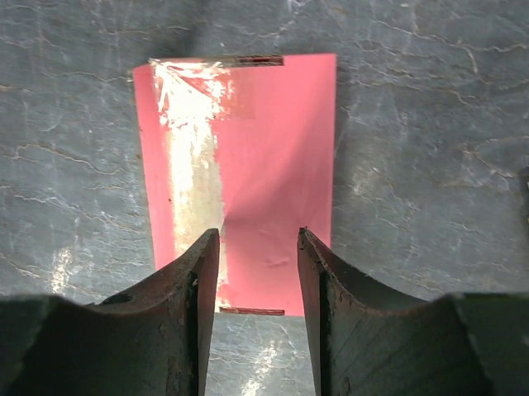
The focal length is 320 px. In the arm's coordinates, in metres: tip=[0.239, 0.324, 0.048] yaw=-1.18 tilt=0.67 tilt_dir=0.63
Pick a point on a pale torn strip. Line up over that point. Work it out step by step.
Pale torn strip: at (188, 110)
Spot straight below the gripper: (261, 232)
Offset right in the picture: about -0.032 m
Offset up in the picture: about 0.056 m
Picture right, in the arm's axes = (cos(yaw), sin(yaw)) = (cos(-1.18), sin(-1.18)) = (0.381, -0.925)
Picture up, in the arm's axes = (-sin(yaw), cos(yaw)) = (0.925, 0.381)
Move = offset right * picture right + offset up * picture up = -0.032 * (0.381, -0.925) + 0.056 * (0.925, 0.381) = (0.040, 0.051) m
Goal = tip + move = (0.239, 0.324) + (0.040, 0.051) = (0.279, 0.375) m
Distance to move = sqrt(0.040^2 + 0.051^2) = 0.065 m
Lined up already (within 0.02 m)? 0.065 >= 0.02, so no
